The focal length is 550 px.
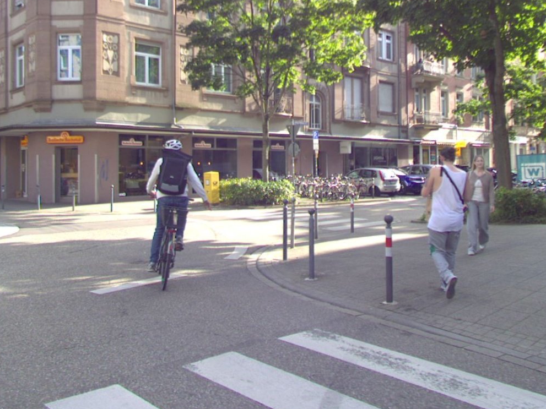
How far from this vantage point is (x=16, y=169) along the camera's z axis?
26.1m

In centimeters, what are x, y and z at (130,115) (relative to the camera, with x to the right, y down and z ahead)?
(-628, -384, 2399)

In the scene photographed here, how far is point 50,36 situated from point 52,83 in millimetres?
1992

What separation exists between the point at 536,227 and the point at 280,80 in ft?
54.4

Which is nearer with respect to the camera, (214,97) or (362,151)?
(214,97)

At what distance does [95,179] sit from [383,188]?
44.5 feet

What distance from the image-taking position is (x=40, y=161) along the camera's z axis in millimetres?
22873

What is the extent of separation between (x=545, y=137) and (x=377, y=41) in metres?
20.1

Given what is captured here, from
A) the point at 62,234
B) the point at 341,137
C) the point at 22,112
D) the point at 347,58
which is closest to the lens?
the point at 62,234

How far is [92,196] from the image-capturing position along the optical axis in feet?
75.4

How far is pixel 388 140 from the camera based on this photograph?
3516cm

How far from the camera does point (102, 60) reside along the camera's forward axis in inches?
899

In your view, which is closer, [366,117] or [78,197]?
[78,197]

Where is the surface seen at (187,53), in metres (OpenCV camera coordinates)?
(-4.11, -7.02, 25.72)

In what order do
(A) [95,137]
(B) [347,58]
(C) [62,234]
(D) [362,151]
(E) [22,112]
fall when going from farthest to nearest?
(D) [362,151], (E) [22,112], (A) [95,137], (B) [347,58], (C) [62,234]

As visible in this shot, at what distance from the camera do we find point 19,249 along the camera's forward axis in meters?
10.0

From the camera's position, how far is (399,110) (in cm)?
3815

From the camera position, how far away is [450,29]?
15918 millimetres

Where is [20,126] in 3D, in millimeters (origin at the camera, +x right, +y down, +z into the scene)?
(-10064, -3045, 21677)

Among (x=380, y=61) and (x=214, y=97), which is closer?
(x=214, y=97)

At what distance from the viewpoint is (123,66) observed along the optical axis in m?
23.5

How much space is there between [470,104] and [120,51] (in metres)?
25.3

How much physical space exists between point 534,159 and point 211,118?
14518mm
